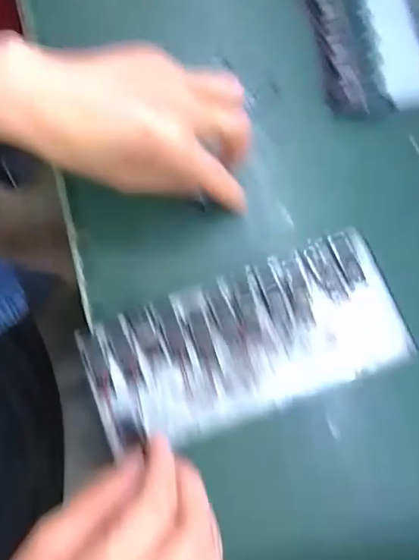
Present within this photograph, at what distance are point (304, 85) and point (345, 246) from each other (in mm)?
124

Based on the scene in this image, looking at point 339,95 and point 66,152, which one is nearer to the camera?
point 66,152

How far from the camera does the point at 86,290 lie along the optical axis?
317 mm

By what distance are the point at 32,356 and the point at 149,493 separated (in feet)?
0.727

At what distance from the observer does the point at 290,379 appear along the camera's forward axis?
309 mm

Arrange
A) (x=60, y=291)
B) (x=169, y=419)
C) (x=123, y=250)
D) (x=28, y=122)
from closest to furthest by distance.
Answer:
(x=28, y=122), (x=169, y=419), (x=123, y=250), (x=60, y=291)

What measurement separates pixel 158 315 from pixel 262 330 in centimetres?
6.8

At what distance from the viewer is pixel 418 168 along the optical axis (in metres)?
0.346

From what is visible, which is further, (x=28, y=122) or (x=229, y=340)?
(x=229, y=340)

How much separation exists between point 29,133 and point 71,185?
0.278 feet

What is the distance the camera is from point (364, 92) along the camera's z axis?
0.346m

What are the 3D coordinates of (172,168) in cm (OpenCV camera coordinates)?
(-2.3, -6.6, 27.2)

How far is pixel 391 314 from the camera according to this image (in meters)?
0.316

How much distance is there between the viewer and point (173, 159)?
267 mm

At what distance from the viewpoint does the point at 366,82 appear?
347 millimetres

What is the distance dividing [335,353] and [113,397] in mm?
144

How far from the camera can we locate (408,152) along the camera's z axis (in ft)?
1.135

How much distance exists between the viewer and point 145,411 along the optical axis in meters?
0.292

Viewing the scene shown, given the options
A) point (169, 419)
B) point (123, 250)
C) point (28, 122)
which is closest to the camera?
point (28, 122)

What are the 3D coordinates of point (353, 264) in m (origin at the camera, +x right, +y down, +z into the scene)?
(0.092, -0.011, 0.321)

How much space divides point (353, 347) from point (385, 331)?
0.88 inches

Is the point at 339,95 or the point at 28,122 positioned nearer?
the point at 28,122

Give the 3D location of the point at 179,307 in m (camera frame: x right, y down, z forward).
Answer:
(-0.022, 0.017, 0.309)
